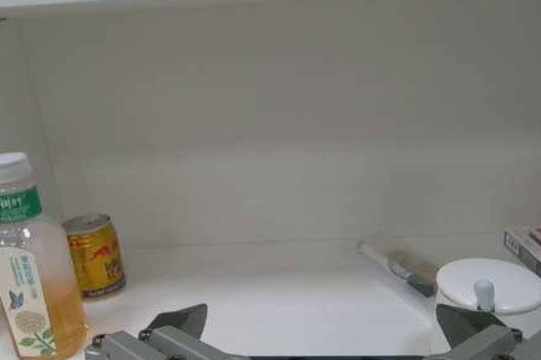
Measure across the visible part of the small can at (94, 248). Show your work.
True size ≈ 10.0 cm
Opposite edges: (85, 215), (107, 295)
Size in pixels = √((107 - 85)² + (295 - 215)²) = 83 px
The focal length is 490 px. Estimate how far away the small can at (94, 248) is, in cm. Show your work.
Depth = focal length × true size / size in pixels = 490 × 10.0 / 83 = 59.0 cm
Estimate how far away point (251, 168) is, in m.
0.688
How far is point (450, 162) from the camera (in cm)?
67.7
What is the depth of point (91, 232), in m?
0.568
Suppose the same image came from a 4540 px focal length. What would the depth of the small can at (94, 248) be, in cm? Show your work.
Depth = focal length × true size / size in pixels = 4540 × 10.0 / 83 = 547.0 cm
